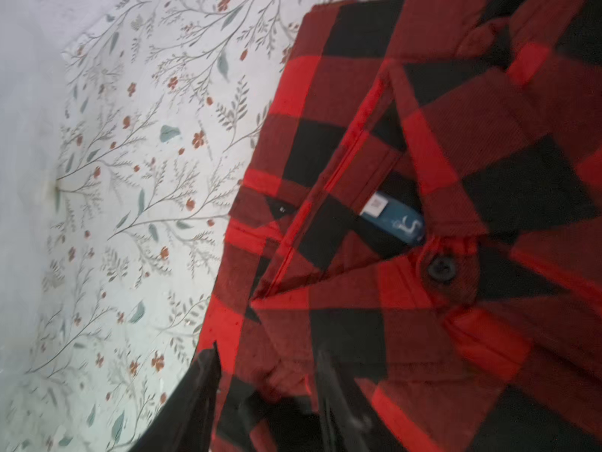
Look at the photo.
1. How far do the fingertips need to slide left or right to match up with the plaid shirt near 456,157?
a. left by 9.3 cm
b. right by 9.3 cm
b.
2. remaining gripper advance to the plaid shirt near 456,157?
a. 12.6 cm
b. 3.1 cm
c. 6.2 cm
c.
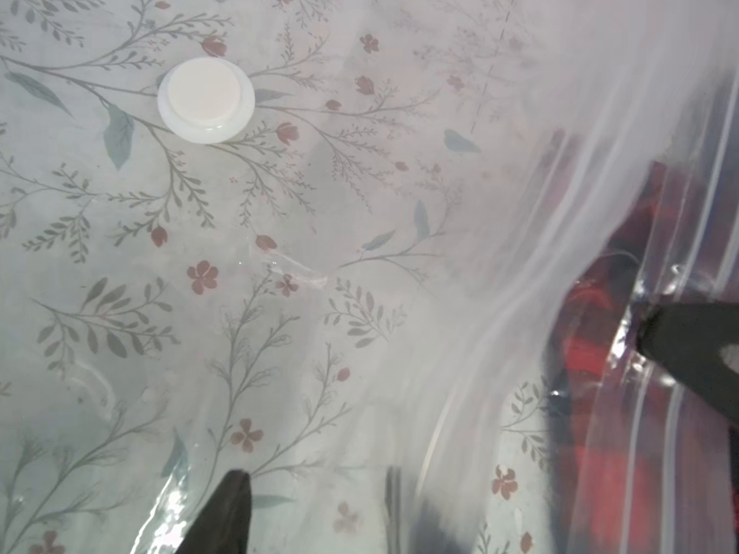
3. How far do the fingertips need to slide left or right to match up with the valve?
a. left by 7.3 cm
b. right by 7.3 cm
a.
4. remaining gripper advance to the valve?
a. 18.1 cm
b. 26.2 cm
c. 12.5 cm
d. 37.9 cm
a.
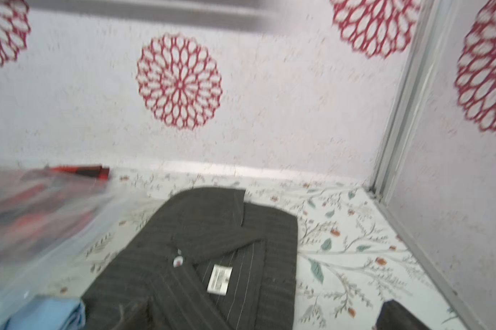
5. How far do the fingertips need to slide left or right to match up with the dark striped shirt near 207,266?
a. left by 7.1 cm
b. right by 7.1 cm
a.
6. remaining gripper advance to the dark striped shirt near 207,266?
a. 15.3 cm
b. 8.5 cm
a.
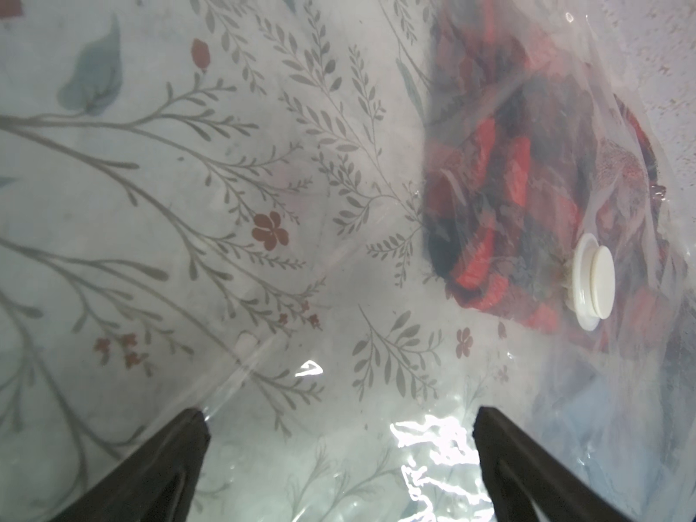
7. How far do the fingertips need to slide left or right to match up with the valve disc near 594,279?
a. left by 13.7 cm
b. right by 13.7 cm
b.
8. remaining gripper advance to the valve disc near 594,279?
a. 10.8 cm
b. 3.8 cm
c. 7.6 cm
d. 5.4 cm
c.
